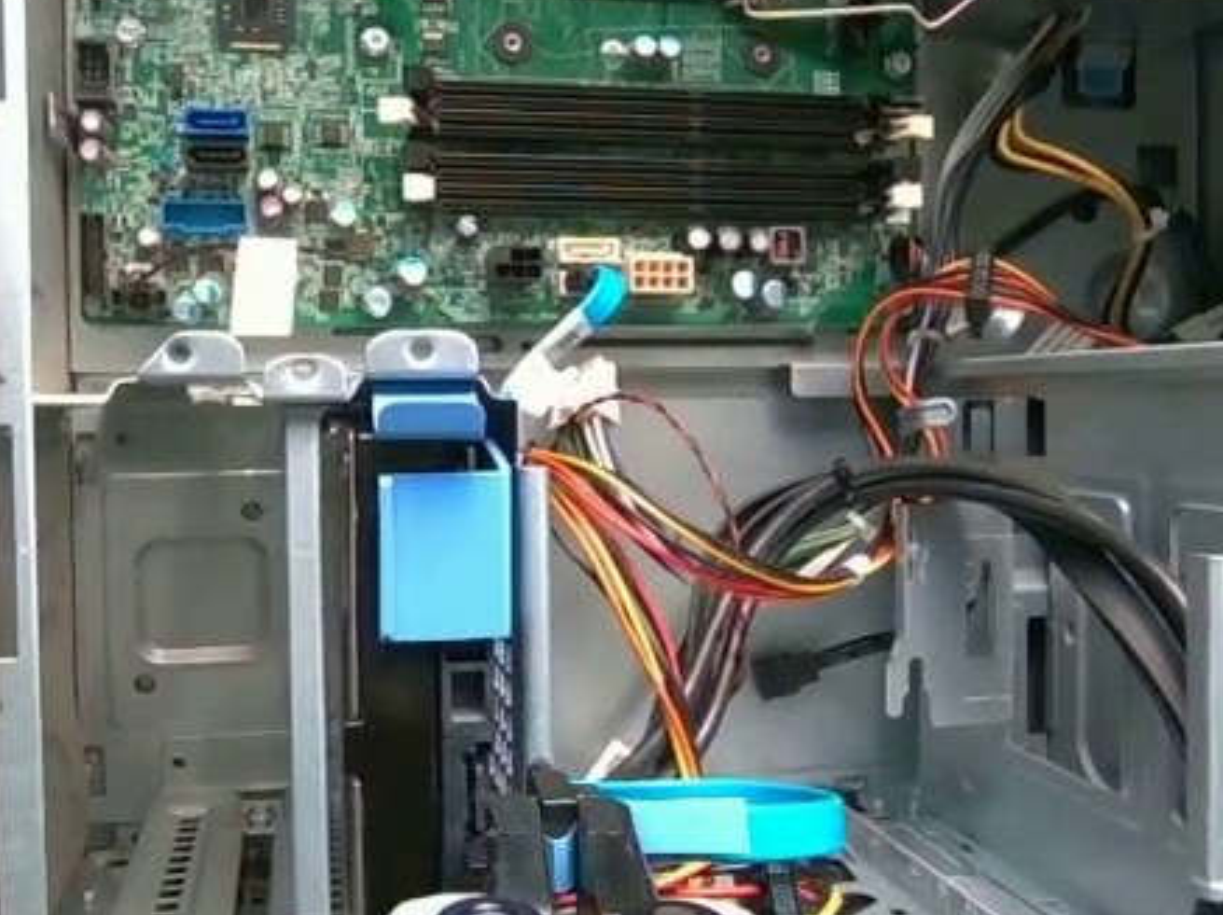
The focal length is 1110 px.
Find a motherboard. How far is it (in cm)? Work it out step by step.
Location: (421, 57)
Endpoints: (74, 34), (913, 34)
Apparent span = 913 - 74 = 839 px
True span ≈ 24.1 cm
Distance = focal length × true span / apparent span = 1110 × 24.1 / 839 = 31.9 cm
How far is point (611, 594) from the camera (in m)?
0.26
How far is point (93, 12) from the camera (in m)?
0.29
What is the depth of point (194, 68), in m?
0.30
